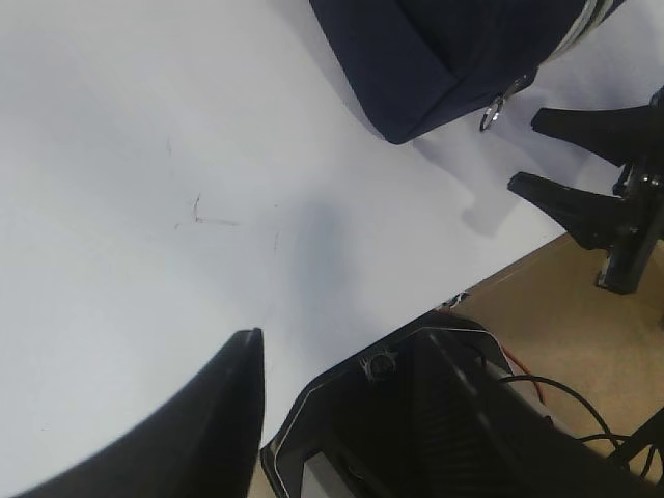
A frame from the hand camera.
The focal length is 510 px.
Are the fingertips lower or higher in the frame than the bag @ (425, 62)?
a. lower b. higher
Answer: a
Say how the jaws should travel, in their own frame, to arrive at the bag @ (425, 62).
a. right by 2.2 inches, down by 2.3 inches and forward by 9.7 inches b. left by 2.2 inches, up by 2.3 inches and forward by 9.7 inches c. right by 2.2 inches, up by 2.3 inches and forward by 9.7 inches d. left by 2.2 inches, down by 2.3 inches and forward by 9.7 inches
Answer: c
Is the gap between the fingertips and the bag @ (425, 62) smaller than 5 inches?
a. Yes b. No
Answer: b
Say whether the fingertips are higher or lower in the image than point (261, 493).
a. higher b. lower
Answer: a
